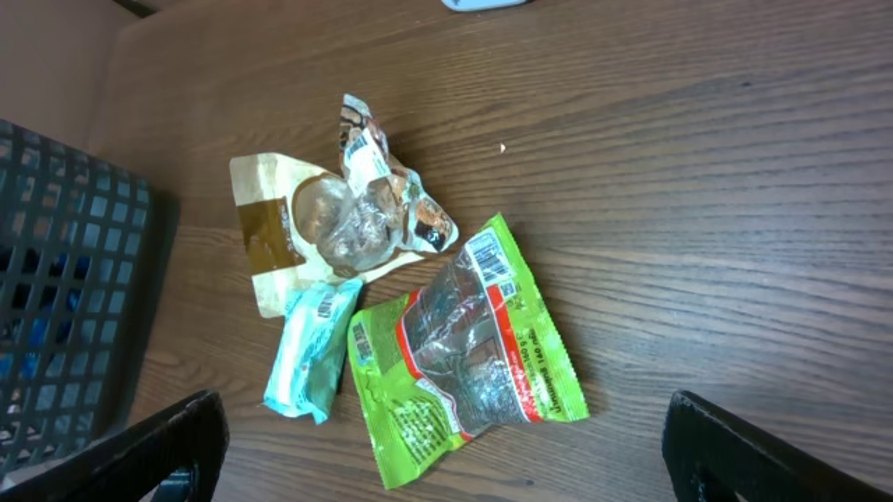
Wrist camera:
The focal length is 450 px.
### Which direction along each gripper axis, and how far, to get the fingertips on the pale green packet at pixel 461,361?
right 1.2 cm, then down 12.7 cm, then forward 17.7 cm

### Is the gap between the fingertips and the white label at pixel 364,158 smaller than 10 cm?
no

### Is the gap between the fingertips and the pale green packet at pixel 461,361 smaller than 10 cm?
no

